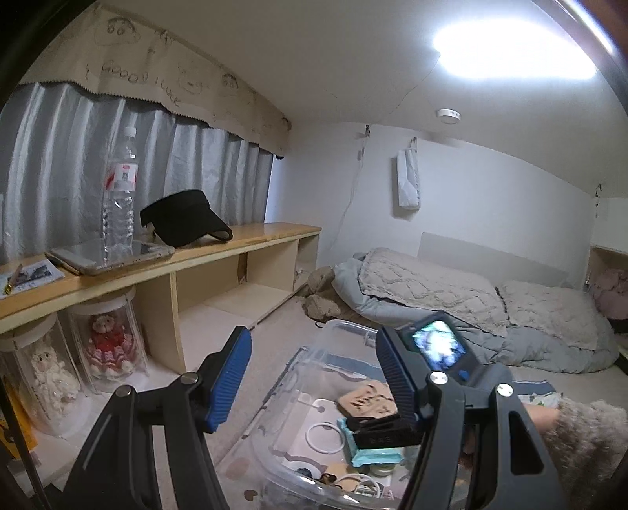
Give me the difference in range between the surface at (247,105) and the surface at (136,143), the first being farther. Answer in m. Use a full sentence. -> The distance from the camera to the surface at (247,105) minus the distance to the surface at (136,143) comes out to 0.378 m.
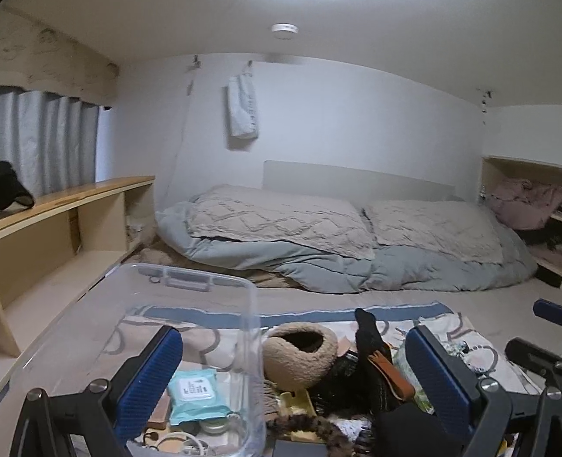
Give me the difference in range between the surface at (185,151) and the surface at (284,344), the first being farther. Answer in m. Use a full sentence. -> The distance from the camera to the surface at (185,151) minus the distance to the surface at (284,344) comes out to 0.785 m.
